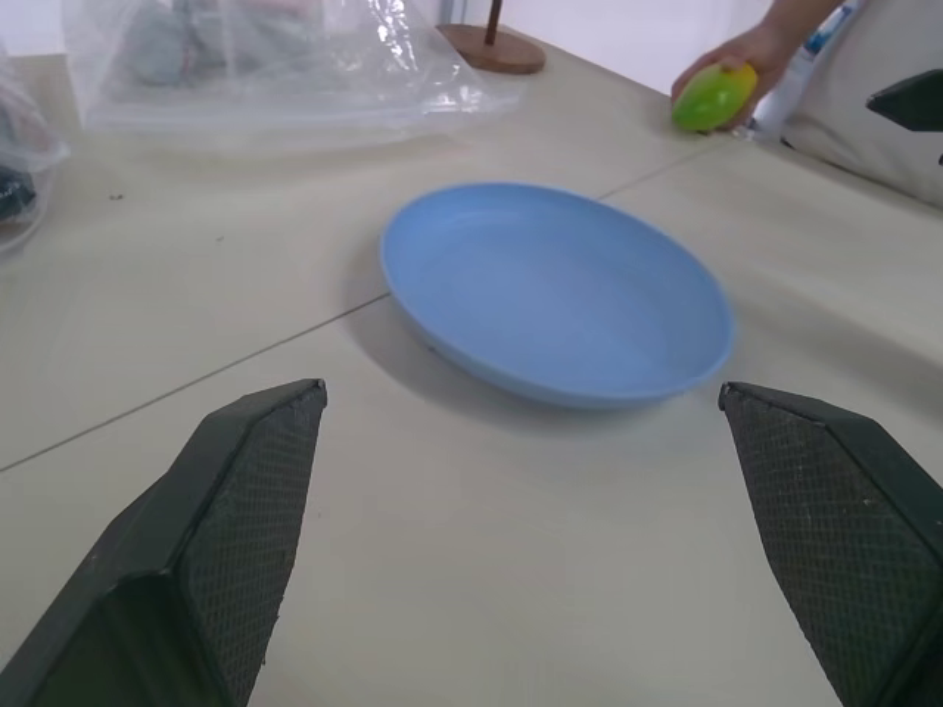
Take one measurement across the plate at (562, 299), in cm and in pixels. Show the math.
Real size: about 18.3 cm
Edge pixels: (380, 239), (729, 355)
Apparent size = sqrt((729 - 380)^2 + (355 - 239)^2) = 368 px
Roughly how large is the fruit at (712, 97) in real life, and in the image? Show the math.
Real size: about 9.7 cm
Edge pixels: (679, 127), (749, 64)
Apparent size = sqrt((749 - 679)^2 + (127 - 64)^2) = 94 px
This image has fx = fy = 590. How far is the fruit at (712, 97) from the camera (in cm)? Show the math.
Depth = focal length * real size / apparent size = 590 * 9.7 / 94 = 60.9 cm
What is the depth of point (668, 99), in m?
0.71
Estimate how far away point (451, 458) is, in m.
0.23
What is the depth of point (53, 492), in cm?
19.7
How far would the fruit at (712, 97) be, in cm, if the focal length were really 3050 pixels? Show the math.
Depth = focal length * real size / apparent size = 3050 * 9.7 / 94 = 314.7 cm
